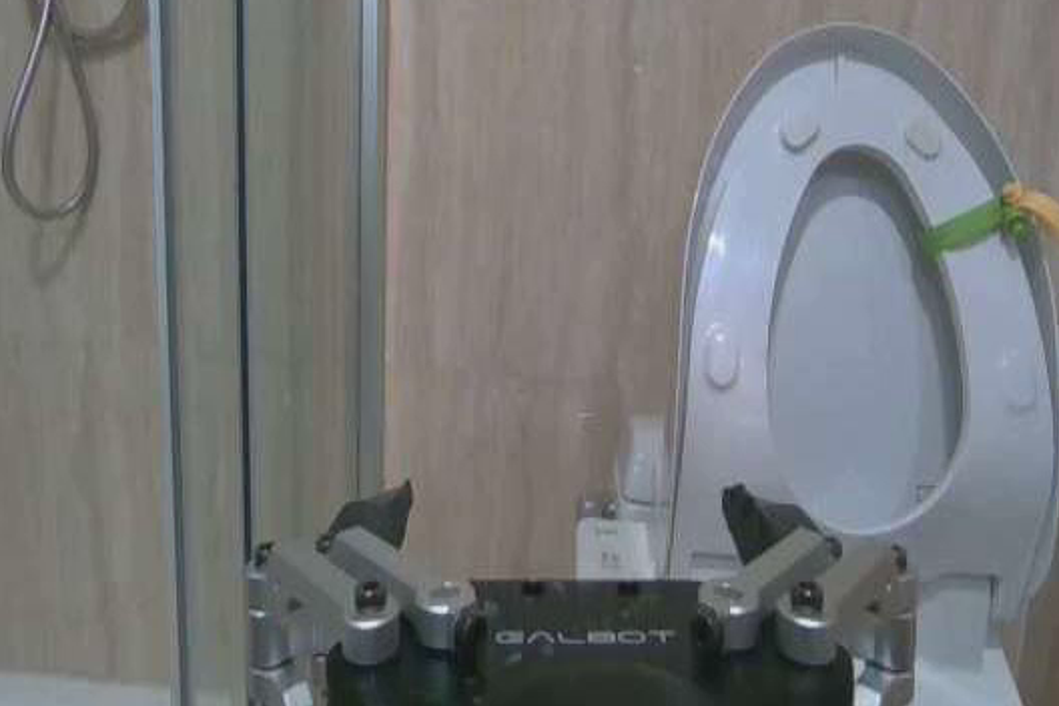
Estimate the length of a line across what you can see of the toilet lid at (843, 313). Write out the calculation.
Real span ~ 37.1 cm
Opposite edges: (685, 301), (1053, 329)
Span in the image = sqrt((1053 - 685)**2 + (329 - 301)**2) = 369 px
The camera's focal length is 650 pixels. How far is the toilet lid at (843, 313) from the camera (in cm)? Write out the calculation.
Depth = focal length * real span / span in the image = 650 * 37.1 / 369 = 65.4 cm
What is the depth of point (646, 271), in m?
1.002
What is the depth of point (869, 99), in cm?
69.9
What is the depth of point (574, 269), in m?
1.003
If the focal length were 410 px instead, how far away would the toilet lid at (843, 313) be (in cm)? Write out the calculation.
Depth = focal length * real span / span in the image = 410 * 37.1 / 369 = 41.2 cm
